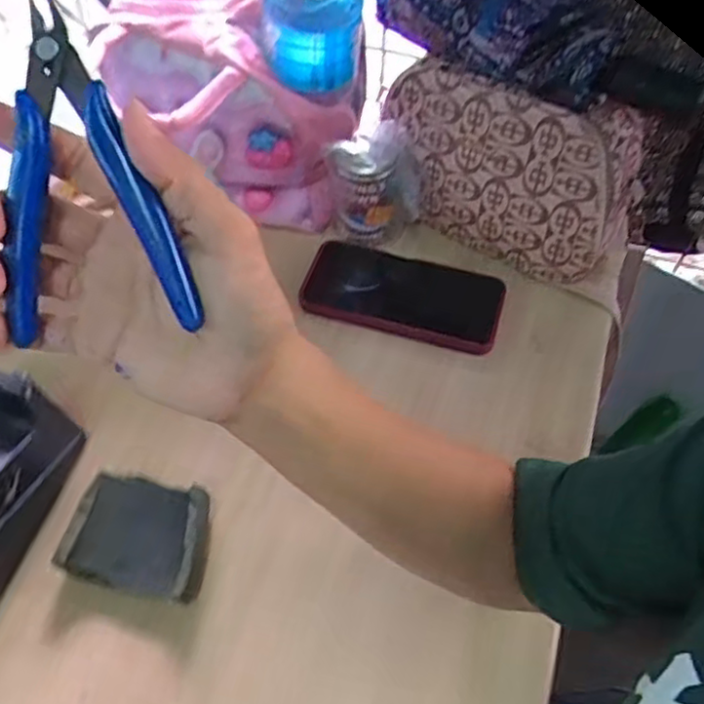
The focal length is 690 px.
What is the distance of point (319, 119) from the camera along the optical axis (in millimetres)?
569

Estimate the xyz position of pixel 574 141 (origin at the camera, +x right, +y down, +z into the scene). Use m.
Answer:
(0.171, -0.162, 0.531)

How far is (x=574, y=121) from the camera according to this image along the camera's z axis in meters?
0.521

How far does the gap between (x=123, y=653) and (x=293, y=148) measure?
395 mm

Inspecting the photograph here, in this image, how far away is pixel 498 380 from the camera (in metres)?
0.579

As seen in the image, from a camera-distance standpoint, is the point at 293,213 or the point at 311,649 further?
the point at 293,213

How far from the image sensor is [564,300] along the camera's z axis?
2.006ft

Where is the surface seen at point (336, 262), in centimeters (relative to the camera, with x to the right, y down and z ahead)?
(-1.5, -8.6, 66.8)

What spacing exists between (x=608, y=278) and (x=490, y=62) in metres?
0.210

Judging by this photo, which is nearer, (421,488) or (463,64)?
(421,488)

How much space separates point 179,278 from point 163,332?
3.5 centimetres

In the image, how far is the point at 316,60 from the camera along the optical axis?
53.4 centimetres

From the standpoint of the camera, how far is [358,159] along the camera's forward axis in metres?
0.591

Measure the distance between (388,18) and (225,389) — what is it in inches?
17.56

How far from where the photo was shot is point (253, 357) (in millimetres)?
264

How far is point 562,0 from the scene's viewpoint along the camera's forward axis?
1.704 feet

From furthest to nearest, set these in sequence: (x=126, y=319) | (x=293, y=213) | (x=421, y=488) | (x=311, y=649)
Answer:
1. (x=293, y=213)
2. (x=311, y=649)
3. (x=421, y=488)
4. (x=126, y=319)

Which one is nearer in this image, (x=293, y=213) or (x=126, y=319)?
(x=126, y=319)

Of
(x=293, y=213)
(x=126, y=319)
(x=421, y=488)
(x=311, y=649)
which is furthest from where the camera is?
(x=293, y=213)

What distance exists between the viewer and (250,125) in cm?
54.8

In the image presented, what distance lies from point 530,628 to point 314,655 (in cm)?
14.1

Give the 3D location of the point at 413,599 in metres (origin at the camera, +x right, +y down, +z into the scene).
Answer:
(0.040, 0.161, 0.450)

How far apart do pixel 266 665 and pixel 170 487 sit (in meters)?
0.133
